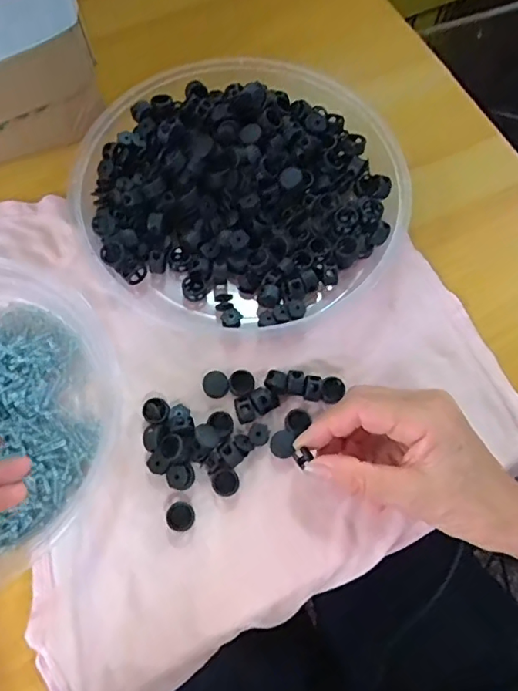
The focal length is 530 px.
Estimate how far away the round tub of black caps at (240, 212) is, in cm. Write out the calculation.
Opposite edges: (69, 195), (412, 195)
True span ≈ 25.2 cm
Span in the image = 412 - 69 = 343 px
Depth = focal length × true span / span in the image = 530 × 25.2 / 343 = 38.9 cm
